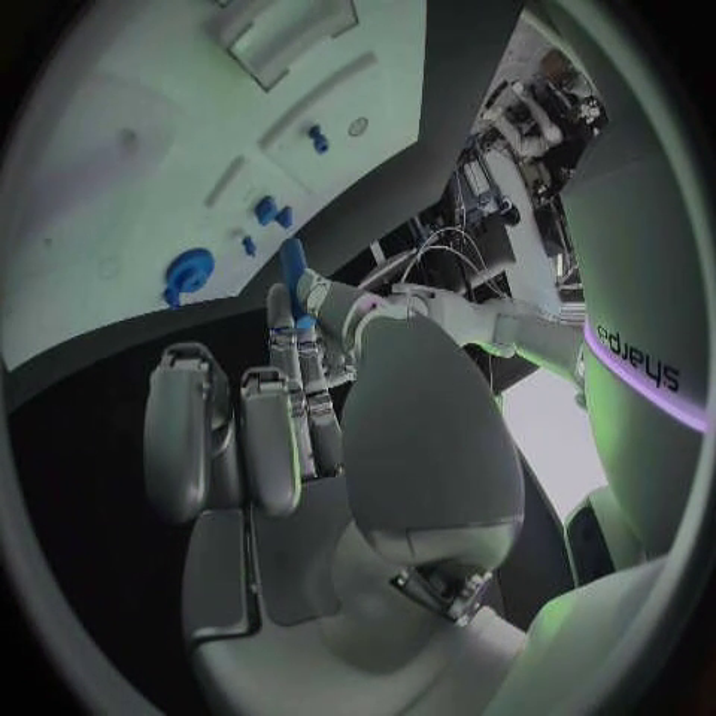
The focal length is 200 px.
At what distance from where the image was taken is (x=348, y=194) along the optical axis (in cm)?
28.6

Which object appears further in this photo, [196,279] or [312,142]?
[196,279]

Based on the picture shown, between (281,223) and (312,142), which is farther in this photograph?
(281,223)

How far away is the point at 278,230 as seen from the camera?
0.861 feet

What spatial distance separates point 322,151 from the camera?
13.9 centimetres

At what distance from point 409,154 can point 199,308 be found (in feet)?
1.411

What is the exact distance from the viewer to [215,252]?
0.207m

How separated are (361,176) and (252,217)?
164 mm

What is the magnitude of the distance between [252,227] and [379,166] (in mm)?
197

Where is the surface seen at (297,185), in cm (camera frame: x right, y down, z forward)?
(-6.4, -16.1, 19.6)

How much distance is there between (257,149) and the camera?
12.3cm

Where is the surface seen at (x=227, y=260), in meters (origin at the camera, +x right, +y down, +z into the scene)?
(-0.179, -0.112, 0.241)

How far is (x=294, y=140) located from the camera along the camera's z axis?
0.135 m

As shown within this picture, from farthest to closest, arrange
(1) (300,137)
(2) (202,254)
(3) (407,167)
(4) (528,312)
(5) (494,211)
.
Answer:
(5) (494,211)
(4) (528,312)
(3) (407,167)
(2) (202,254)
(1) (300,137)

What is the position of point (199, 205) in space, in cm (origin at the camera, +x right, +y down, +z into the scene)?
(-14.0, -11.2, 13.1)

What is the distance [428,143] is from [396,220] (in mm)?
304

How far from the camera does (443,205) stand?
1.946 ft

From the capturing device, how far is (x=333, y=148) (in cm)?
16.8

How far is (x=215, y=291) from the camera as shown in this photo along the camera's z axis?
292mm

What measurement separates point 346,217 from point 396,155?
14.9cm

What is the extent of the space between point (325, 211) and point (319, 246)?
13.8 cm

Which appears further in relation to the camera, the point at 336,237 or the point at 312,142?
the point at 336,237

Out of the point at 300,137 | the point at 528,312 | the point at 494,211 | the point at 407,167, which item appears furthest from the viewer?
the point at 494,211
